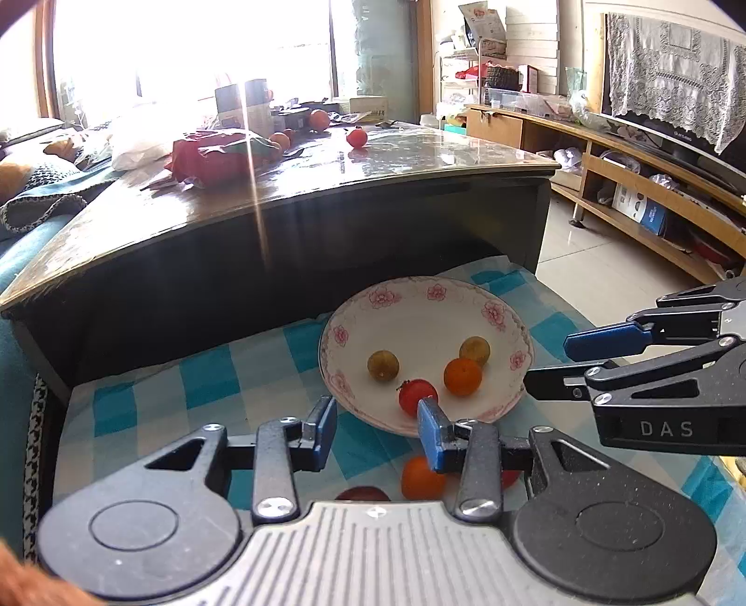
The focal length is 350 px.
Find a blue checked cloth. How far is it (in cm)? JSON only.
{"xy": [242, 383], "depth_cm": 28.9}
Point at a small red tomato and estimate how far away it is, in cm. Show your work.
Position in the image: (408, 394)
Endpoints: (400, 406), (430, 384)
Span in pixels = √((430 − 400)² + (406 − 384)²) = 37 px
Actual span ≈ 2.7 cm
Depth = focal length × actual span ÷ span in pixels = 350 × 2.7 ÷ 37 = 25.5 cm
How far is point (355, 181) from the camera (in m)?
0.269
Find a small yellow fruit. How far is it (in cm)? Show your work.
Position in the image: (475, 348)
Endpoints: (462, 343), (489, 355)
Span in pixels = √((489 − 462)² + (355 − 343)²) = 30 px
Actual span ≈ 2.5 cm
Depth = focal length × actual span ÷ span in pixels = 350 × 2.5 ÷ 30 = 29.2 cm
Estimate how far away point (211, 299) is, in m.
0.285
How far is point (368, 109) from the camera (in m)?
0.677
